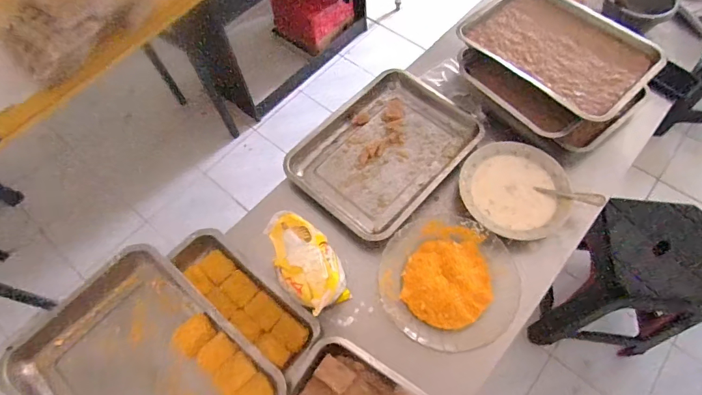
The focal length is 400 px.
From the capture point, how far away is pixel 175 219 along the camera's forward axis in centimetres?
175.5

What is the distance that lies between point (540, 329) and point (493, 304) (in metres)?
0.908

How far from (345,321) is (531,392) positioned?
3.694 ft

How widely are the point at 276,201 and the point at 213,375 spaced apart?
11.94 inches

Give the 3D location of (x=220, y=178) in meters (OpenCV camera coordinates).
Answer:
(-0.558, -0.080, 1.751)

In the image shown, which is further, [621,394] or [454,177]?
[621,394]

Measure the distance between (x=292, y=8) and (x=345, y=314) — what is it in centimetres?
151.9

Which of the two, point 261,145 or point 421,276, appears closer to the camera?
point 421,276

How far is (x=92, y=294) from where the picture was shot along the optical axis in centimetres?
62.4

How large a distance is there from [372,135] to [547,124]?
327mm

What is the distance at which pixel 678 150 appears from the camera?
60.04 inches

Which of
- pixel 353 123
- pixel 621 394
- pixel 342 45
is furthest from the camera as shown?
pixel 342 45

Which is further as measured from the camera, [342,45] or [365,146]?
[342,45]

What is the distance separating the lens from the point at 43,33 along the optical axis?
3.175ft

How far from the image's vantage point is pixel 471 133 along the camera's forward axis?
2.588 ft

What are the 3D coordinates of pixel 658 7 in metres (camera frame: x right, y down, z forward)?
(0.657, -0.406, 0.834)

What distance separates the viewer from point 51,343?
1.966ft

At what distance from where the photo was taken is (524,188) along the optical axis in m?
0.703

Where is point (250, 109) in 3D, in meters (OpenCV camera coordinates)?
(-0.441, -0.387, 1.795)

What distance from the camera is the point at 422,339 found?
59.9 centimetres

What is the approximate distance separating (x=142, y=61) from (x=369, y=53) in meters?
1.013

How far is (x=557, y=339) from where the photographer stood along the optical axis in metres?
1.352

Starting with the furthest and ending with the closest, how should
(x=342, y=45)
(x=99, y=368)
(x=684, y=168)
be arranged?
(x=342, y=45)
(x=684, y=168)
(x=99, y=368)
